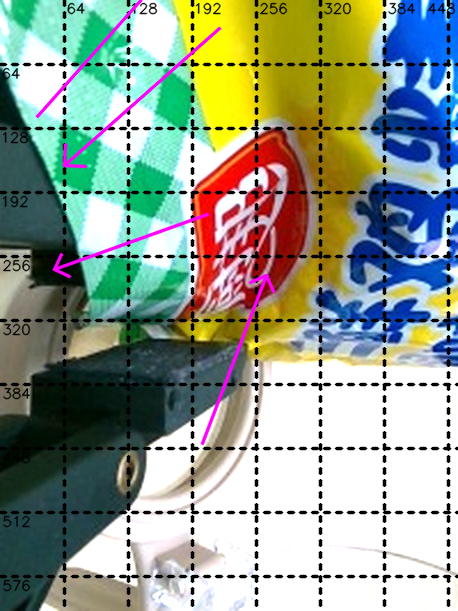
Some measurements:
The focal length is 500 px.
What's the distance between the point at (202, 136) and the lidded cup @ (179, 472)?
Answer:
about 9.8 centimetres
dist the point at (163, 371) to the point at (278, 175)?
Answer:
about 3.5 centimetres
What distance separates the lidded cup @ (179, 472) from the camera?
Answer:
about 13.7 centimetres
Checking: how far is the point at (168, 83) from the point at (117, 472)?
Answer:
about 5.2 centimetres
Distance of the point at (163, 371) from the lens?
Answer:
about 7.8 centimetres
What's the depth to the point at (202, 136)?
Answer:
about 6.7 centimetres
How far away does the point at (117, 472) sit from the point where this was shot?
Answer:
about 6.9 centimetres
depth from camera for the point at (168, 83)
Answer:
about 6.2 centimetres
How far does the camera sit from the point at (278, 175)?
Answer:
about 7.3 centimetres
